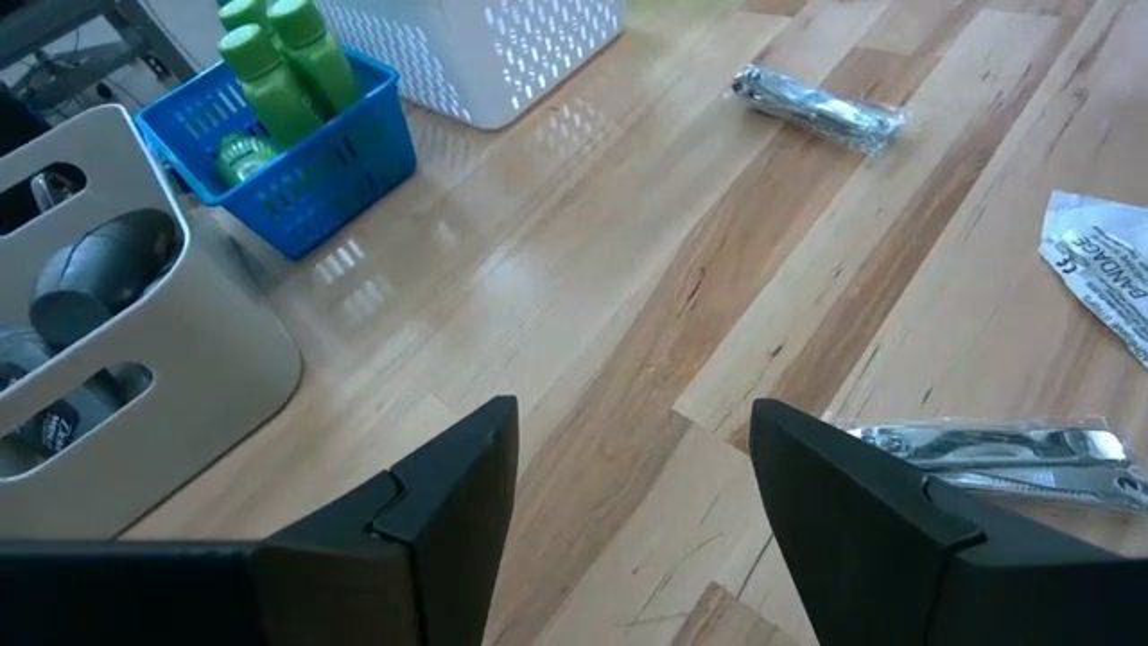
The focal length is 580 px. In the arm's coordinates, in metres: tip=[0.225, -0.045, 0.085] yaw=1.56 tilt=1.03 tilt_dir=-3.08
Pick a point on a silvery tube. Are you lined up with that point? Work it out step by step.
Silvery tube: at (998, 447)
Spot straight below the gripper: (649, 568)
Offset right in the image ≈ 0.106 m
Offset up in the image ≈ 0.024 m
Image right, in the arm's axes = (cos(yaw), sin(yaw)) = (cos(1.56), sin(1.56)) = (0.011, 1.000)
Image up, in the arm's axes = (-sin(yaw), cos(yaw)) = (-1.000, 0.011)
Move = offset right × image right + offset up × image up = 0.106 × (0.011, 1.000) + 0.024 × (-1.000, 0.011) = (-0.023, 0.106) m
Goal = tip + move = (0.225, -0.045) + (-0.023, 0.106) = (0.202, 0.061) m
Distance to move = √((-0.023)² + 0.106²) = 0.108 m
Lined up (within 0.02 m)? 0.108 ≥ 0.02, so no
